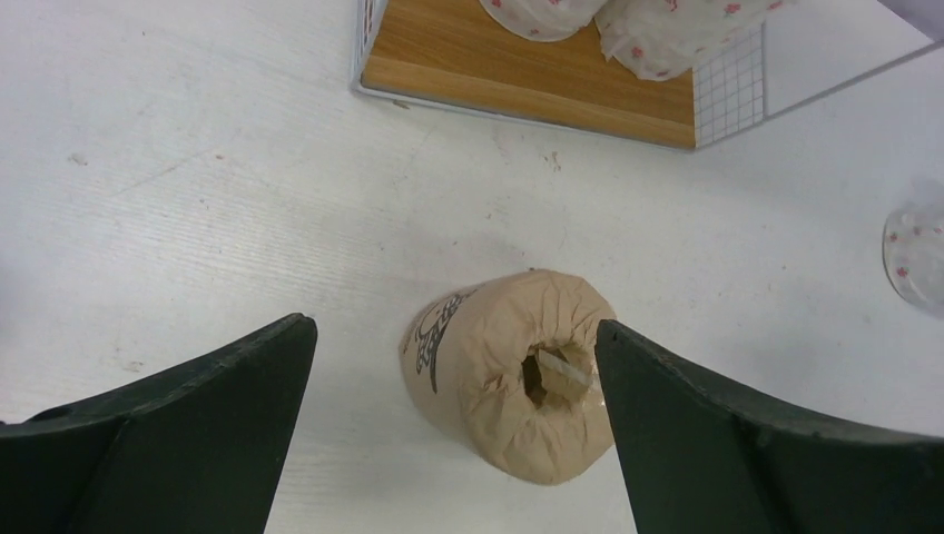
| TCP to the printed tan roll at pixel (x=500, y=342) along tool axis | 1.4 inches. |
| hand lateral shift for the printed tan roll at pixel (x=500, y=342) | Right: 0.8 inches. |
